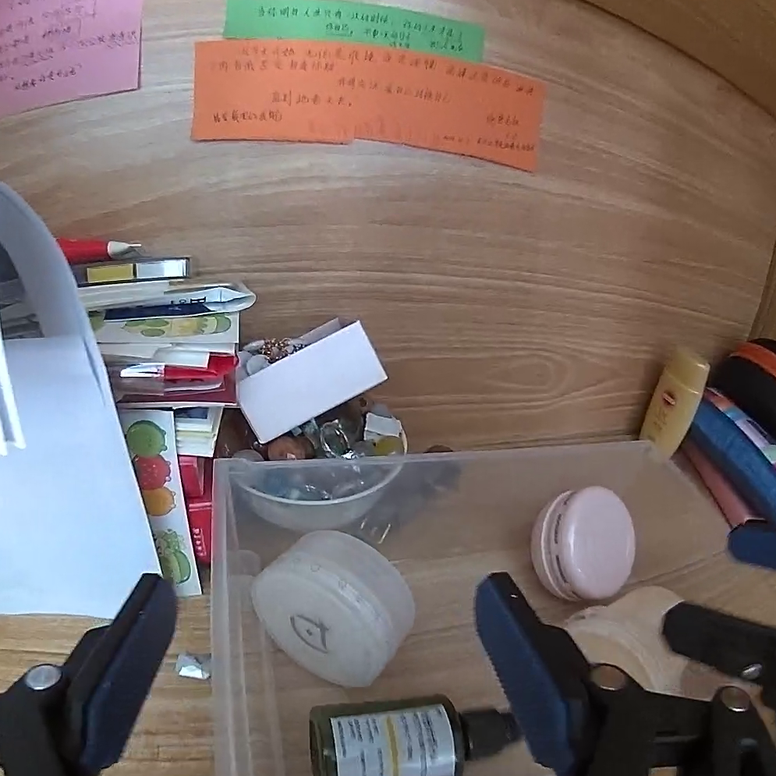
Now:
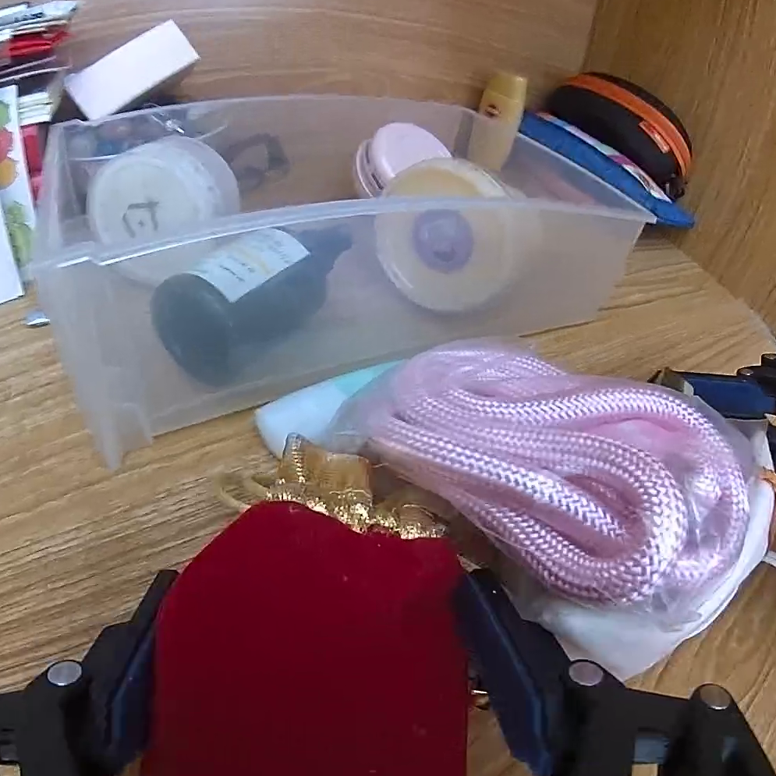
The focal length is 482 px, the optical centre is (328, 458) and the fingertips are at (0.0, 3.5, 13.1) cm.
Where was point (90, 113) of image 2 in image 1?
[260, 431]
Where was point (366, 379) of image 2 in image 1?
out of view
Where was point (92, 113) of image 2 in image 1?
[263, 431]
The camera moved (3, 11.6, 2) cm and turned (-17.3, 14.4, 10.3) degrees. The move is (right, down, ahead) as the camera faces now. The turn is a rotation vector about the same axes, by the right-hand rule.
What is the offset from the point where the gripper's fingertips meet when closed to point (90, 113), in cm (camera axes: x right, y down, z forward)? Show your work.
Match in image 1: (260, 431)
Lens distortion: too large to triangulate
Depth by eye ≈ 18.7 cm
Right of the camera ≈ -13.0 cm
Down from the camera ≈ -18.7 cm
From the fingertips = (right, down, depth) − fingertips = (-13.0, -18.7, 18.7) − (0.0, 3.5, 13.1) = (-13.0, -22.2, 5.6) cm
Between the fingers? no
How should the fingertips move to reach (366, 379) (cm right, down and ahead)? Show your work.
Match in image 1: out of view, so can't triangulate
Depth by eye ≈ 16.1 cm
Right of the camera = (x − centre x) × depth / focal length = (366 − 328) × 16.1 / 482 = 1.3 cm
Down from the camera = (y − centre y) × depth / focal length = (379 − 458) × 16.1 / 482 = -2.6 cm
From the fingertips = (right, down, depth) − fingertips = (1.3, -2.6, 16.1) − (0.0, 3.5, 13.1) = (1.3, -6.1, 3.0) cm
Between the fingers? no
